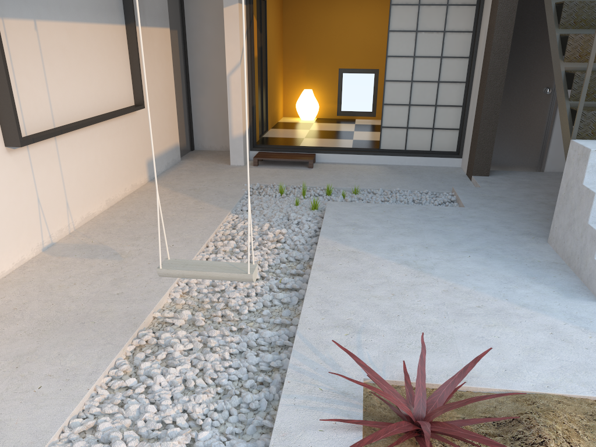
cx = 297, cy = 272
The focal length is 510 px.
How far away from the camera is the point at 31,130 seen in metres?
3.37

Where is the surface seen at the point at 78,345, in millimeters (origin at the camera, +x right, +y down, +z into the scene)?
(-1075, 360, 2521)

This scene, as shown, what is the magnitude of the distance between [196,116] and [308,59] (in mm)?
2717

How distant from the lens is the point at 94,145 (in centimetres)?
423

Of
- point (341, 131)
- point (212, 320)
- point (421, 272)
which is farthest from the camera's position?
point (341, 131)

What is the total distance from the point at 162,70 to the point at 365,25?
4012 mm

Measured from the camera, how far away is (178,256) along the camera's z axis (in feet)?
11.6

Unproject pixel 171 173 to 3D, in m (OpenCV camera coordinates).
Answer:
(-1.40, -1.09, 5.68)

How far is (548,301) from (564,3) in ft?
7.68

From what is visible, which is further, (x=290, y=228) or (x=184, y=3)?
(x=184, y=3)

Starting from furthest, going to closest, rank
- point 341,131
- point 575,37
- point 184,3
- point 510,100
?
point 341,131 → point 184,3 → point 510,100 → point 575,37

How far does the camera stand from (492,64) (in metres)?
5.03

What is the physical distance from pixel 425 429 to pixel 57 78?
3.44 meters

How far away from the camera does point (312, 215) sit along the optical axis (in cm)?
444

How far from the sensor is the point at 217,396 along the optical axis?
226 cm

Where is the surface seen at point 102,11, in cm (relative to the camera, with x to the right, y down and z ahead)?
(-159, -212, 419)

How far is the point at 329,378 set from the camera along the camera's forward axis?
2.20 metres

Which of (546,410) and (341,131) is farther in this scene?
(341,131)

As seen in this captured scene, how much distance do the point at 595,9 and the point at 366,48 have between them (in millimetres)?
4971

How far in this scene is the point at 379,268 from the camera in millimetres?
3260

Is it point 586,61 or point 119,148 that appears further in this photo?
point 119,148

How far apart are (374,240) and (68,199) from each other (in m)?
2.32

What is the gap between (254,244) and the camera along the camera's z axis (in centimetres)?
384
